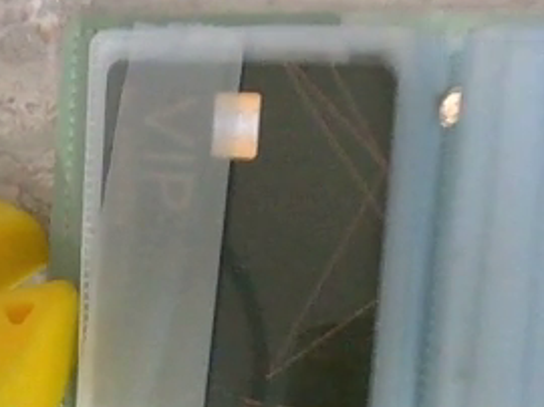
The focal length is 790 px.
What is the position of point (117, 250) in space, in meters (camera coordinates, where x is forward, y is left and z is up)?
(0.147, 0.029, -0.009)

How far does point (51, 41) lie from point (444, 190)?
3.63 inches

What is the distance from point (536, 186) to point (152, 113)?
68mm

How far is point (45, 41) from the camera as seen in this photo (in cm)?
17.3

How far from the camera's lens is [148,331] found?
0.144 m

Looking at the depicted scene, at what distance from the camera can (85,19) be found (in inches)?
6.68

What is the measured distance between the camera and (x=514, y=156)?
12.9 cm

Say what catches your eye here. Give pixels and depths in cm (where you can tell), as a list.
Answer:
- clear sleeve (158, 277)
- dark card (305, 297): 13.4 cm

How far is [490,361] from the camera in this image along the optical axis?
13.0cm

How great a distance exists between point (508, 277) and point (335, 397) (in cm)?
3.5

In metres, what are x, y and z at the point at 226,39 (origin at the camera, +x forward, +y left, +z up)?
(0.142, 0.008, 0.029)

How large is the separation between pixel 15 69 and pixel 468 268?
0.356ft

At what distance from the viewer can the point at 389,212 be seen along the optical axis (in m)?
0.130

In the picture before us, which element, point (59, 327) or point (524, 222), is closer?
point (524, 222)

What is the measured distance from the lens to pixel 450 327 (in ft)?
0.428

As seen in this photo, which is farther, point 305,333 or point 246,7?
point 246,7

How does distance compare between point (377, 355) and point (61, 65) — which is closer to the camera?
point (377, 355)

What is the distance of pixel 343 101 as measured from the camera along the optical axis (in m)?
0.132
